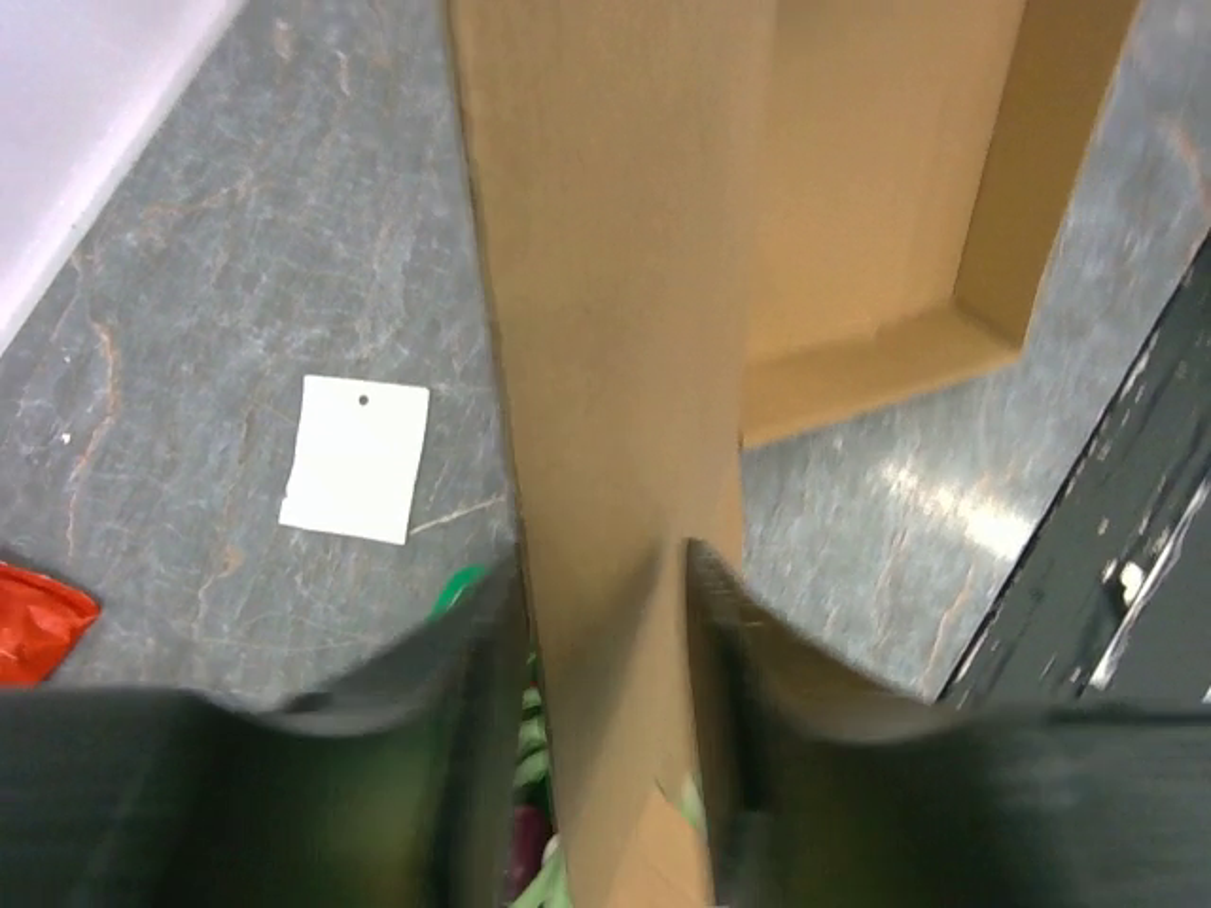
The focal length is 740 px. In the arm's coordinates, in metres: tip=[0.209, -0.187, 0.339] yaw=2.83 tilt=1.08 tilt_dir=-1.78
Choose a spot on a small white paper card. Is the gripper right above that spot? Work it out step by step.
Small white paper card: at (360, 443)
Going straight down, the gripper lands at: (710, 589)
Gap right in the picture ≈ -0.236 m
Gap up in the picture ≈ 0.100 m
Picture right, in the arm's axes = (cos(yaw), sin(yaw)) = (cos(2.83), sin(2.83)) = (-0.952, 0.307)
Picture up, in the arm's axes = (-sin(yaw), cos(yaw)) = (-0.307, -0.952)
Move = gap right × picture right + gap up × picture up = -0.236 × (-0.952, 0.307) + 0.100 × (-0.307, -0.952) = (0.194, -0.168) m
Target = tip + move = (0.209, -0.187) + (0.194, -0.168) = (0.403, -0.355) m
Distance to move = √(0.194² + (-0.168)²) = 0.257 m
Lined up (within 0.02 m)? 0.257 ≥ 0.02, so no
